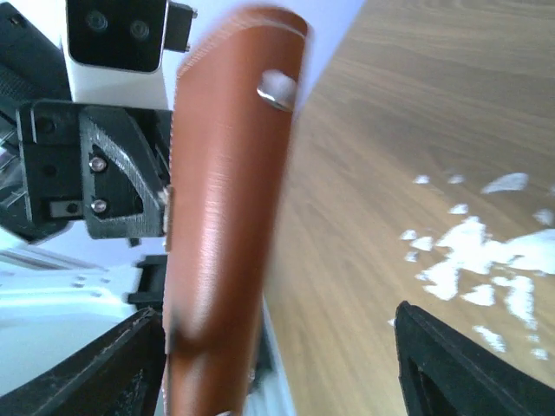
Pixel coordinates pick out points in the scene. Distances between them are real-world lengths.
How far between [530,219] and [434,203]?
75 mm

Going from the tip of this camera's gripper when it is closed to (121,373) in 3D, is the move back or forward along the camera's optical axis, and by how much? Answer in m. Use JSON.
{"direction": "back", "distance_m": 0.027}

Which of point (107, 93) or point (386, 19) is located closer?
point (107, 93)

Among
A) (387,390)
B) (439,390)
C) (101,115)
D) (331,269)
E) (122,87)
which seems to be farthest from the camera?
(331,269)

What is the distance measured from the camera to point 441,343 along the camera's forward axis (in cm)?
6.9

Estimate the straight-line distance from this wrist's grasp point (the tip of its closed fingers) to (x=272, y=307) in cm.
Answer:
34.3

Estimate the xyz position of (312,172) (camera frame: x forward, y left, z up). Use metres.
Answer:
(0.474, -0.047, 0.051)

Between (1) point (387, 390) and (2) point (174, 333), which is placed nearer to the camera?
(2) point (174, 333)

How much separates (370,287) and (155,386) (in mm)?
246

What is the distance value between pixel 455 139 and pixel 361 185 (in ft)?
0.360

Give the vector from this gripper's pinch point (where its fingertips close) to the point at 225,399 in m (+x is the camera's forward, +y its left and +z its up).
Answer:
(-0.004, 0.015, -0.019)

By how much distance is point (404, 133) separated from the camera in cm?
34.3

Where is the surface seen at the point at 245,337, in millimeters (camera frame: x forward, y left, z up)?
(89, 9, -34)

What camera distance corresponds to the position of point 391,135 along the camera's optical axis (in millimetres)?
359

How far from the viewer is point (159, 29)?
0.167 m

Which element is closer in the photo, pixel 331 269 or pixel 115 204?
pixel 115 204

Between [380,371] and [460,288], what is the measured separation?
0.090 m

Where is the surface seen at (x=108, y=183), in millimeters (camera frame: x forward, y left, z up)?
(161, 81, 13)

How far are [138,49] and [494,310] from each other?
0.253m

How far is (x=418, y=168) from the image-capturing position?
309mm

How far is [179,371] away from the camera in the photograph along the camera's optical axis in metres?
0.091

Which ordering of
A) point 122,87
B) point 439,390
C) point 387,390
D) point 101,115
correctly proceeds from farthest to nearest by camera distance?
point 387,390
point 122,87
point 101,115
point 439,390

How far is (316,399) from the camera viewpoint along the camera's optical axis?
0.304 metres

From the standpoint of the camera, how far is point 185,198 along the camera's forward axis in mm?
87

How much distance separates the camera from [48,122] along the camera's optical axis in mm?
156

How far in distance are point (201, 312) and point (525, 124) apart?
0.264m

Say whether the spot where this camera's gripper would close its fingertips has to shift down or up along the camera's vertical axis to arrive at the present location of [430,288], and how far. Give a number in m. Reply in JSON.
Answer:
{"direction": "down", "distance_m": 0.026}
